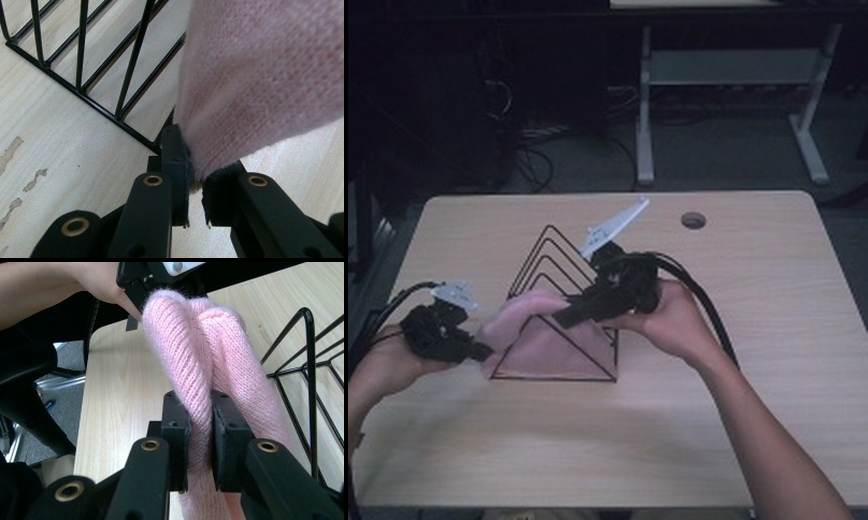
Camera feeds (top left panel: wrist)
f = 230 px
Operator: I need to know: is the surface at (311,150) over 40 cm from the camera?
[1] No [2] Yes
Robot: 1
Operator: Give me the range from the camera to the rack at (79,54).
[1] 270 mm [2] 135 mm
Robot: 2
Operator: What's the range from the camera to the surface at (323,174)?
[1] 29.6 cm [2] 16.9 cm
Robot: 2
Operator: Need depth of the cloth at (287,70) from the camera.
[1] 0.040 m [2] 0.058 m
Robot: 2
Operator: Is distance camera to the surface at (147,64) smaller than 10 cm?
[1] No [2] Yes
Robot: 1
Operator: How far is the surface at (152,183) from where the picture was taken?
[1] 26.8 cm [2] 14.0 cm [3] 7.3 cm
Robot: 3
